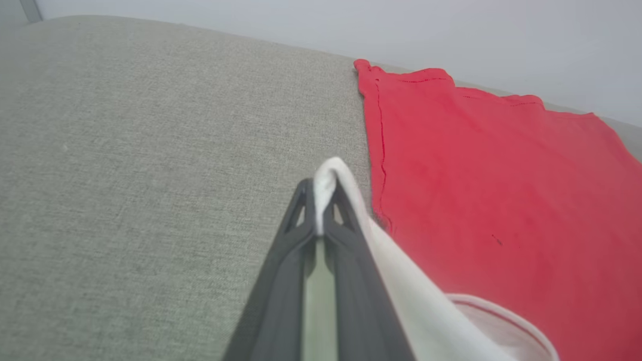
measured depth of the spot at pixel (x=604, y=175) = 276 millimetres
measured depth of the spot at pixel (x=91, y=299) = 141 millimetres
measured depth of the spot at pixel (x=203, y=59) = 306 millimetres
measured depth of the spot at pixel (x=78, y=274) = 146 millimetres
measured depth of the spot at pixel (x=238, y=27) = 528 millimetres
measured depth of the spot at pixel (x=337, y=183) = 93 millimetres
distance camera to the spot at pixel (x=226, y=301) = 151 millimetres
